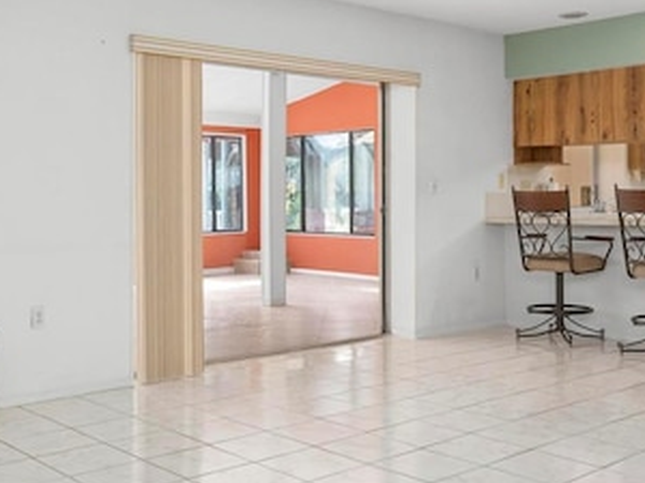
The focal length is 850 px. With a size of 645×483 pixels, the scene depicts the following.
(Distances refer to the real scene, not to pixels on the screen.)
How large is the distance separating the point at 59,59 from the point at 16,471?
220cm

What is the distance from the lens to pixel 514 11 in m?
6.21

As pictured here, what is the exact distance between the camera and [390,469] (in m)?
3.42

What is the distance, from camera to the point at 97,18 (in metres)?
4.59

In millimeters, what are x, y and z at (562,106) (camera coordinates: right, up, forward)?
(1975, 1124, 7000)

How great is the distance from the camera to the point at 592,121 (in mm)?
6799

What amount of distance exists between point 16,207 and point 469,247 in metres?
3.83

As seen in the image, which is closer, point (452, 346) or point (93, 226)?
point (93, 226)

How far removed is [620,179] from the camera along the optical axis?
831 cm

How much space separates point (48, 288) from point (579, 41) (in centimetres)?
452

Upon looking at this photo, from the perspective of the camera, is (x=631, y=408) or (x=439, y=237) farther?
(x=439, y=237)

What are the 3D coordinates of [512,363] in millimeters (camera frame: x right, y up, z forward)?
(1222, -783, 5552)

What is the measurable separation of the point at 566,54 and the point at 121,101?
3.80 m

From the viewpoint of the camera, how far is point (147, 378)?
4912mm

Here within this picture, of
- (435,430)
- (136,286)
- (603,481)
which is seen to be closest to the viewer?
(603,481)

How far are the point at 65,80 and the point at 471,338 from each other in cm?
364

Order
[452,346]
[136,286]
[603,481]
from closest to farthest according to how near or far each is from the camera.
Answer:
[603,481]
[136,286]
[452,346]

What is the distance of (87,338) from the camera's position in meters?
4.66

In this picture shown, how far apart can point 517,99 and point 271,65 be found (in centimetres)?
272

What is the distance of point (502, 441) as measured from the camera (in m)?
3.80

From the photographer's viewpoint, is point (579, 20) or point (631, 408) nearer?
point (631, 408)

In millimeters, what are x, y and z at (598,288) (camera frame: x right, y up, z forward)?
(2128, -357, 6636)

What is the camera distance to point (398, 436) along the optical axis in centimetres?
388
